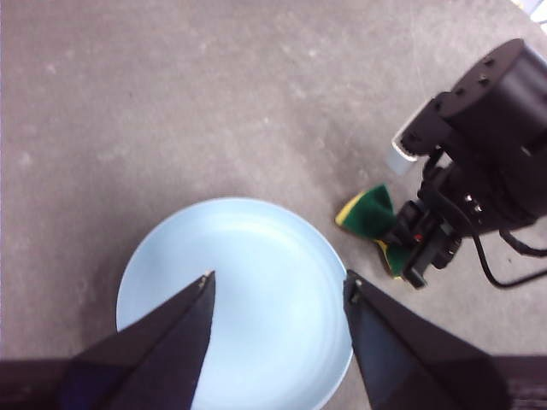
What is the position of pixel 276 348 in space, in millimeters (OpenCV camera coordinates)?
(-3, 123, 334)

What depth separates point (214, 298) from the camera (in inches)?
4.93

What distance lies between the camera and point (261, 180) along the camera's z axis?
43.1cm

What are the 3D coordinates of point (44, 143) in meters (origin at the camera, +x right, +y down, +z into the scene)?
(-0.234, -0.062, 0.386)

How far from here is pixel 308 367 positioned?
1.080 ft

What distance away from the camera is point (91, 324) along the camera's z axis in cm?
31.4

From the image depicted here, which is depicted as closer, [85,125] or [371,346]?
[371,346]

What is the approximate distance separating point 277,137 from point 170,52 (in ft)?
0.582

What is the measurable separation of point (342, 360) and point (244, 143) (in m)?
0.256

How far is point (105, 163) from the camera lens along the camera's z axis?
392mm

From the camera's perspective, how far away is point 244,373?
318 millimetres

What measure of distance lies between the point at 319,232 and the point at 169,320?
29.9 cm

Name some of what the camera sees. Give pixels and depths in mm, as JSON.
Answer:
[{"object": "plate", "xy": [279, 276], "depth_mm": 369}]

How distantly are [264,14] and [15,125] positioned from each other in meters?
0.376

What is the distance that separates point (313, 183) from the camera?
447 mm

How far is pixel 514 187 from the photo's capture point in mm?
264

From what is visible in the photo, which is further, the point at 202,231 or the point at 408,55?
the point at 408,55

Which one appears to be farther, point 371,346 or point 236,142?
point 236,142
